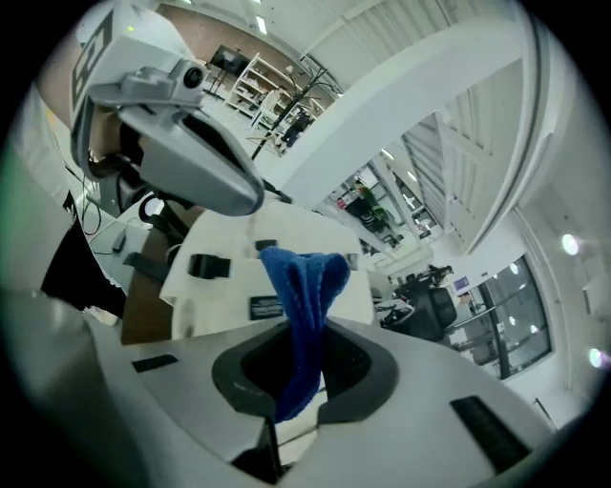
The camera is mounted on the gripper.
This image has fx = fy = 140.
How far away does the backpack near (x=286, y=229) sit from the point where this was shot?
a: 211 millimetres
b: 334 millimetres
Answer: a
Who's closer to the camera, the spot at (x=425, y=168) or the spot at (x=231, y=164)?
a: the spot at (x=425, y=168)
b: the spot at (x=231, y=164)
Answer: b
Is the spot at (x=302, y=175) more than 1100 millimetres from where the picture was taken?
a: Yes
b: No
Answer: b
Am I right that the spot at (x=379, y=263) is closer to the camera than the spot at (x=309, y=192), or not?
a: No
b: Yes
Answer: a
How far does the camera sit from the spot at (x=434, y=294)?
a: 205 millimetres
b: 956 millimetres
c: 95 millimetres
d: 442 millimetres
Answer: b
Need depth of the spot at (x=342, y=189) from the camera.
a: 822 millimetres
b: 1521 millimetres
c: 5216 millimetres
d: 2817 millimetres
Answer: a
